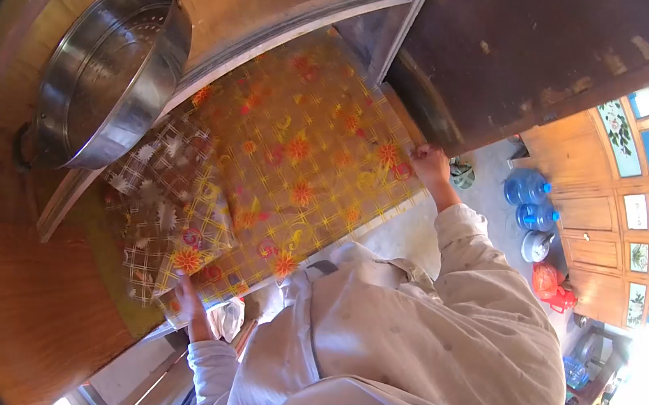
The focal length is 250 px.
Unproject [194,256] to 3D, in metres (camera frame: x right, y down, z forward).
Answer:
(-0.280, 0.118, 0.483)

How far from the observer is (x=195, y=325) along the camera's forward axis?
16.72 inches

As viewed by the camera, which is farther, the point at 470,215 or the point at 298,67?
the point at 298,67

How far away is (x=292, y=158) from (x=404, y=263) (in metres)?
0.33

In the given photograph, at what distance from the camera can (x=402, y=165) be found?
56.2 centimetres

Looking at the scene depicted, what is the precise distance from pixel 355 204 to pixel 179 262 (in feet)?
1.33

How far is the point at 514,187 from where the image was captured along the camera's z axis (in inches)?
56.70

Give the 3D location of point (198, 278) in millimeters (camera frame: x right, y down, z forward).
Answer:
(-312, 188, 548)

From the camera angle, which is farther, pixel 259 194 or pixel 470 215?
pixel 259 194

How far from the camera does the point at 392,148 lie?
55.8cm

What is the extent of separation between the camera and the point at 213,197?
0.53 meters

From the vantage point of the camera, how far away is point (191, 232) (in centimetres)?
49.7

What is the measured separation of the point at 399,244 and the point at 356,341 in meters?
1.39

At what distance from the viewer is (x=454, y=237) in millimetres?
389

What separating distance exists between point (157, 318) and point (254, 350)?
400mm

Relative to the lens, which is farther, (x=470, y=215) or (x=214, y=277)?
(x=214, y=277)

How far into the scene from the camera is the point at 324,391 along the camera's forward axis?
6.04 inches

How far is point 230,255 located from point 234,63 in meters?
0.43

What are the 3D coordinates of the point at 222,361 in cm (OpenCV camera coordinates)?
(-19.9, 30.8, 38.9)

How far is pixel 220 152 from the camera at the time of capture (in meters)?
0.55

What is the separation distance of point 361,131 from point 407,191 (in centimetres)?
17.3
